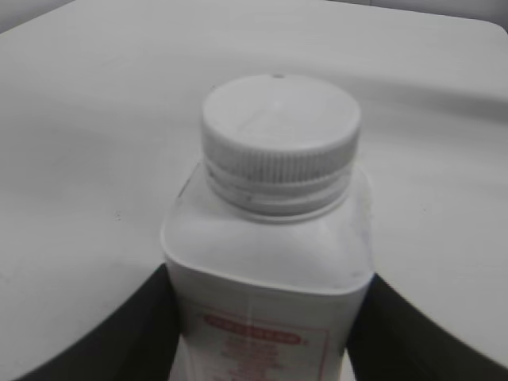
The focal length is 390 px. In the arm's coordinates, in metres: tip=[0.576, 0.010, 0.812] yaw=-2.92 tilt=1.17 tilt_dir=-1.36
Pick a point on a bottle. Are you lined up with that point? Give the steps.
Bottle: at (270, 278)
Spot straight below the gripper: (262, 293)
Gap right in the picture ≈ 0.000 m
Gap up in the picture ≈ -0.012 m (as if seen from straight overhead; perspective puts the point's pixel above the landing spot)
Picture right, in the arm's axes = (cos(yaw), sin(yaw)) = (cos(-2.92), sin(-2.92)) = (-0.976, -0.220)
Picture up, in the arm's axes = (-sin(yaw), cos(yaw)) = (0.220, -0.976)
Move = gap right · picture right + gap up · picture up = 0.000 · (-0.976, -0.220) + (-0.012) · (0.220, -0.976) = (-0.003, 0.012) m
New position = tip + move = (0.576, 0.010) + (-0.003, 0.012) = (0.573, 0.022) m
Distance to move = √((-0.003)² + 0.012²) = 0.012 m
Lined up (within 0.02 m)? 0.012 < 0.02, so yes
